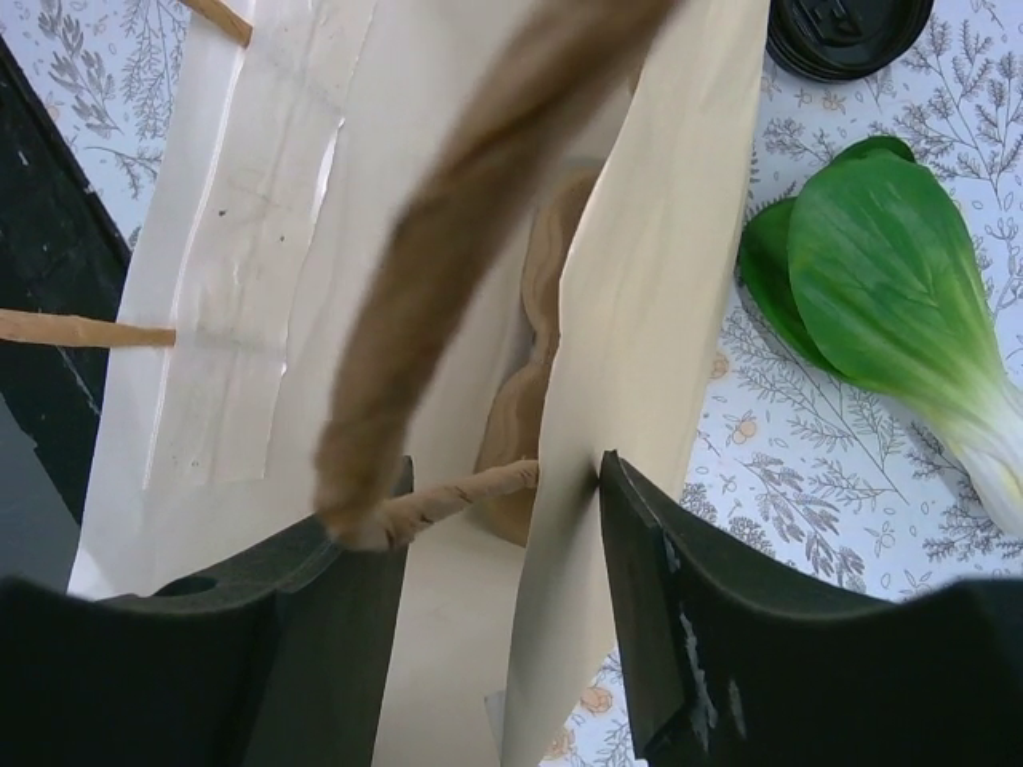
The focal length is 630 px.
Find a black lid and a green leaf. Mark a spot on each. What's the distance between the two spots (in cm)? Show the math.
Black lid: at (828, 40), depth ≈ 35.3 cm
Green leaf: at (883, 267), depth ≈ 31.0 cm
Gap in the image plane ≈ 13.8 cm
Depth gap = 35.3 - 31.0 = 4.3 cm
Total distance = √(gap in the image plane² + depth gap²) = √(13.8² + 4.3²) = 14.5 cm
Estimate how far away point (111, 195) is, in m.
0.42
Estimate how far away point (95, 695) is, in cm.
4.3
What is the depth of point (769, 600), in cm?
6.8
